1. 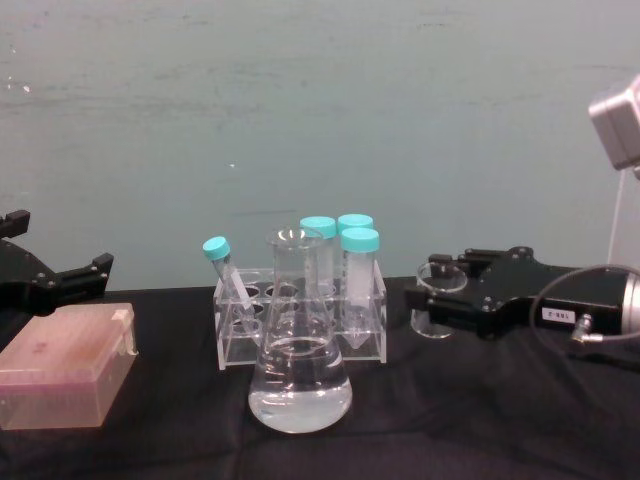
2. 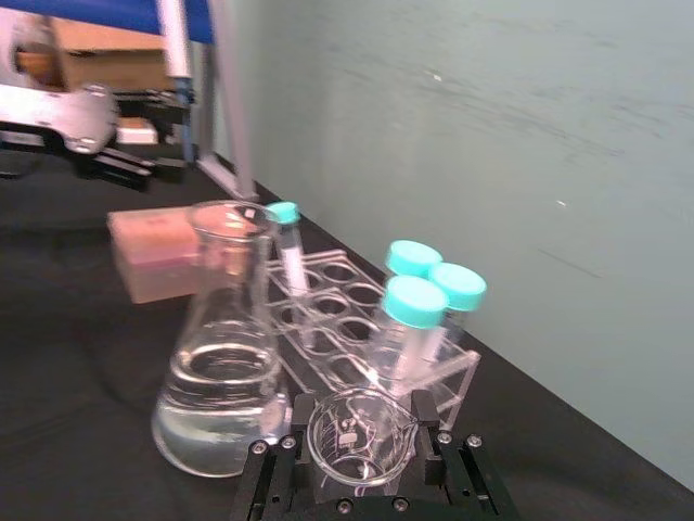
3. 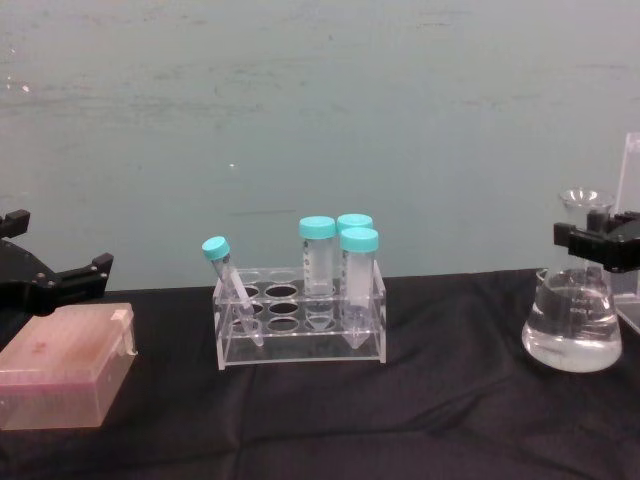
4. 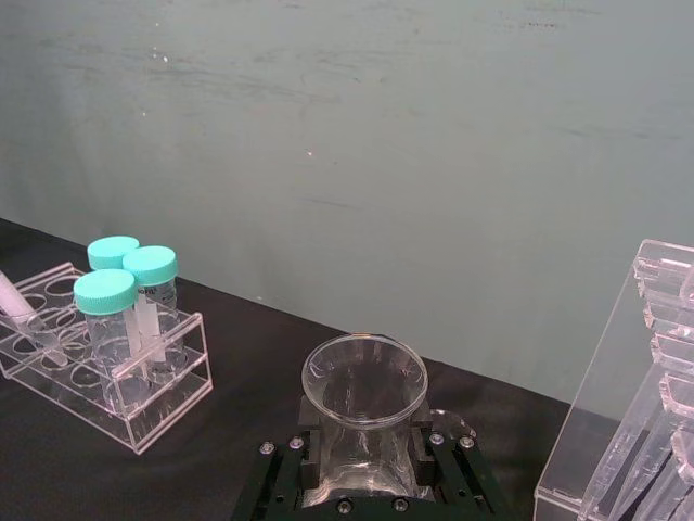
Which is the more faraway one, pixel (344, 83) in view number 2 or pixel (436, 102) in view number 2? Pixel (344, 83) in view number 2
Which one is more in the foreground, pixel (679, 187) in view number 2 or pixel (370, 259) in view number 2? Pixel (679, 187) in view number 2
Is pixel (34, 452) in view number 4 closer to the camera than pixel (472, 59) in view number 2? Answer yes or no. Yes
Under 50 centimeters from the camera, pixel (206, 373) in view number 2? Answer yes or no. Yes
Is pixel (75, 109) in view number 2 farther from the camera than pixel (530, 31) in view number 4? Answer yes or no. No
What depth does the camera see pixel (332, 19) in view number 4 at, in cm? About 65.0 centimeters
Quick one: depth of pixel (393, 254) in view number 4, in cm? About 79.3 centimeters
